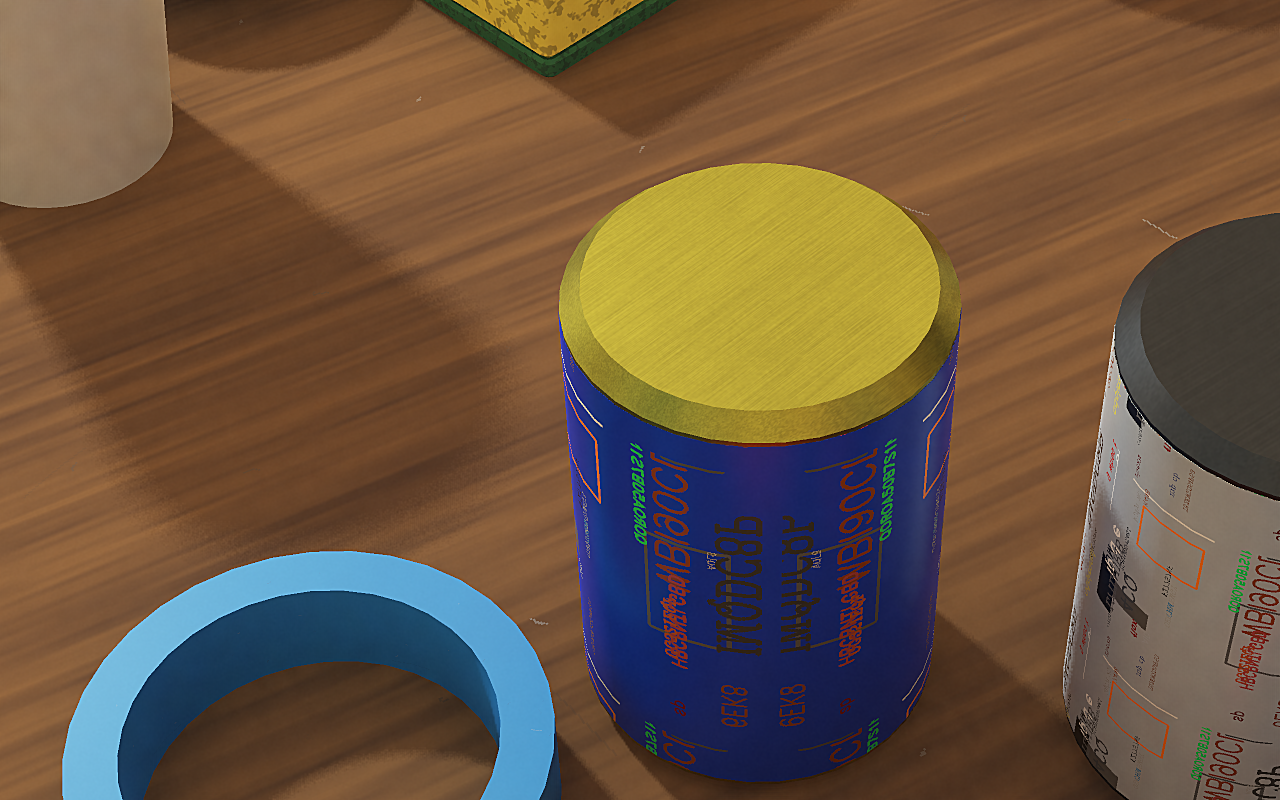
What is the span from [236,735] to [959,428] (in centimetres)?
18.1

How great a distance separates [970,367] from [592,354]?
0.559 feet

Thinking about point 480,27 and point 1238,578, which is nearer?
point 1238,578

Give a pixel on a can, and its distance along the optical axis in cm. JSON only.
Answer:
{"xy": [759, 465], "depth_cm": 42.8}

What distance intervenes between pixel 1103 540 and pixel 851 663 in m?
0.055

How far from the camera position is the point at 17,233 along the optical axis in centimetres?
62.8

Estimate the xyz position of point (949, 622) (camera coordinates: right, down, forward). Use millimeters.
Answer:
(67, 48, 529)

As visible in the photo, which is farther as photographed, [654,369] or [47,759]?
[47,759]

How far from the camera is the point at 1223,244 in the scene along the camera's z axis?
449mm

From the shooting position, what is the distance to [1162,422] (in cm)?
42.2

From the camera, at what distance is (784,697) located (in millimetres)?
476

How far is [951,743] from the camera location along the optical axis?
1.664 feet

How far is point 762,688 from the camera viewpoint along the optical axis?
474mm

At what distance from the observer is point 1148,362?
16.87 inches

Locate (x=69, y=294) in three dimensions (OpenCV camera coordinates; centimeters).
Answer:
(-14.3, -2.6, 61.1)

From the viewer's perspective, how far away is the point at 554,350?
59.2 centimetres

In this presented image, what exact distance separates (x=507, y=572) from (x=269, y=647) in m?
0.057

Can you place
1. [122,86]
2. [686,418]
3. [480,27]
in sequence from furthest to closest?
1. [480,27]
2. [122,86]
3. [686,418]
